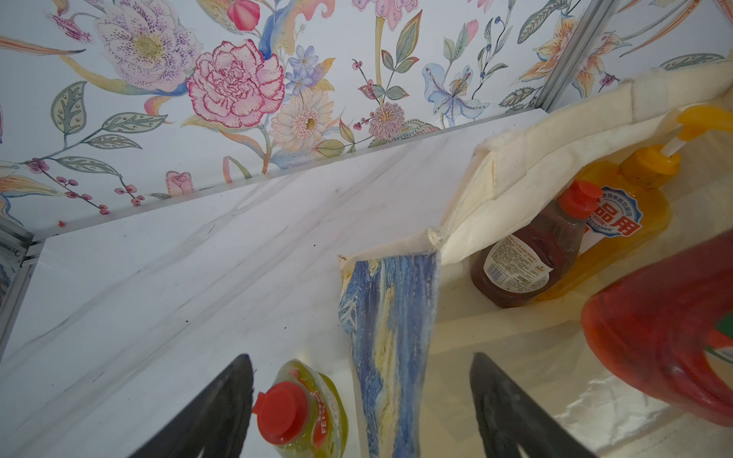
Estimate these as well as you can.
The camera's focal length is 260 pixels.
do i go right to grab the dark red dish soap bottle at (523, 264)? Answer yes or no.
Yes
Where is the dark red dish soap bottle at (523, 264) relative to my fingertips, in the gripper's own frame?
Right: 18.9 centimeters, down: 8.9 centimeters, forward: 18.7 centimeters
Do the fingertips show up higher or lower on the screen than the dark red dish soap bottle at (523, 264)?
Lower
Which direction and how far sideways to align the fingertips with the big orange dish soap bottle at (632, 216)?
Right: 25.2 centimeters
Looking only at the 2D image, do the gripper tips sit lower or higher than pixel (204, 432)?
Higher
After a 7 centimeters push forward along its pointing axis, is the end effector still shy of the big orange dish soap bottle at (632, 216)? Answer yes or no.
Yes
